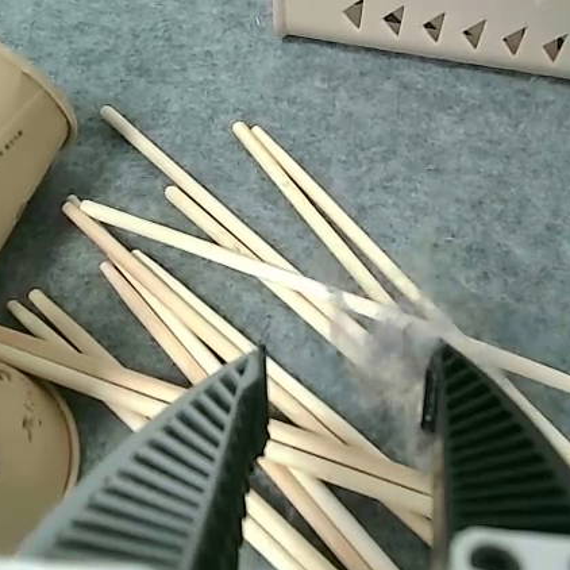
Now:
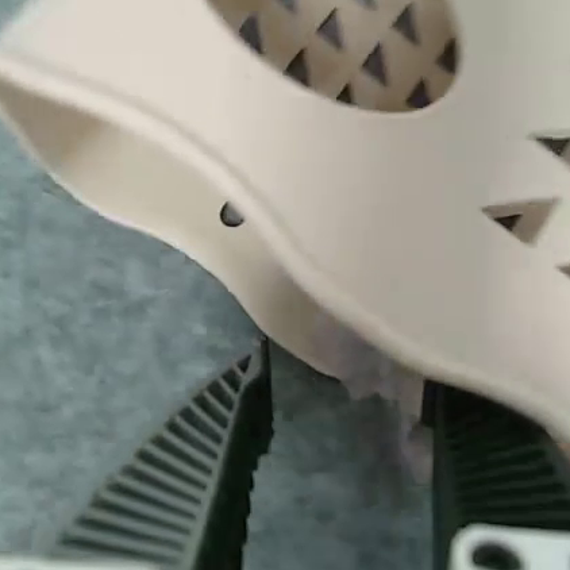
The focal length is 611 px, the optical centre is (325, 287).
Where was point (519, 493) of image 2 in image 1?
on the gripper
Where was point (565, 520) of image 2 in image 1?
on the gripper
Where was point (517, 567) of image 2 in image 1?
on the gripper
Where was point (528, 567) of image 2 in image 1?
on the gripper
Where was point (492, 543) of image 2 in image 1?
on the gripper
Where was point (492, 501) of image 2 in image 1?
on the gripper
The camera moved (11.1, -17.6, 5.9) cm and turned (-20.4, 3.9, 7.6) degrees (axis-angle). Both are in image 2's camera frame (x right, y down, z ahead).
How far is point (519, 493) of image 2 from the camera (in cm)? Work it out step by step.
Same point in image 1: it moves with the camera, so can't triangulate
Estimated depth ~ 9.0 cm
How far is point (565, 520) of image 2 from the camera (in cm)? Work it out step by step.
Same point in image 1: it moves with the camera, so can't triangulate
Estimated depth ~ 8.4 cm
